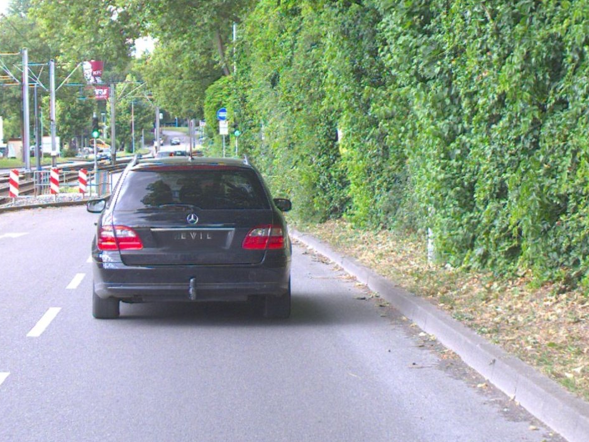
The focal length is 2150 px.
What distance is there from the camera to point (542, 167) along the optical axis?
18.8 m

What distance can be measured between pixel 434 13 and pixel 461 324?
5974 millimetres

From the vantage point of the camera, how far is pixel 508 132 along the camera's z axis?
2056cm

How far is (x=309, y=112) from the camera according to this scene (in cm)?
4188

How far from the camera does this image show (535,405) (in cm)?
1297

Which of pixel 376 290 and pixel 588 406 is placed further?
pixel 376 290

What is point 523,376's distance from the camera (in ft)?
45.0

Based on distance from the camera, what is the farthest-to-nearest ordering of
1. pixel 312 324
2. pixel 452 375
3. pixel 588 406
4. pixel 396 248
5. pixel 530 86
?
pixel 396 248, pixel 312 324, pixel 530 86, pixel 452 375, pixel 588 406

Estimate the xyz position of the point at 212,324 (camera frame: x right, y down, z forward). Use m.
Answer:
(-0.73, 0.91, 19.08)

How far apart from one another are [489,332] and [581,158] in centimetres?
184

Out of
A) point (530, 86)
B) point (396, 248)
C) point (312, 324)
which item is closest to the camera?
point (530, 86)

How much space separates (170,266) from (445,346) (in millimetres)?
2506

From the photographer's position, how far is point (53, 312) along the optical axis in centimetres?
2038

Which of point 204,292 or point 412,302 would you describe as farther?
point 412,302

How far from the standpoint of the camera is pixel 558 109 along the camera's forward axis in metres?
18.3

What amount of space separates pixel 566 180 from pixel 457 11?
175 inches

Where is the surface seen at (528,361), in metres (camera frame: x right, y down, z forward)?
(1.55, 0.92, 14.34)

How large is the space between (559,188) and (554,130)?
725 mm

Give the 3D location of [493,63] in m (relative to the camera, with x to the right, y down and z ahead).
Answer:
(1.64, -1.28, 17.77)

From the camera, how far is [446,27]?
2269 cm

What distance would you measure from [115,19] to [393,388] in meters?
57.4

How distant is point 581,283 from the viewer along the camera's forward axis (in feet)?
58.1

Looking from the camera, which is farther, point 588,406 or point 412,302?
point 412,302
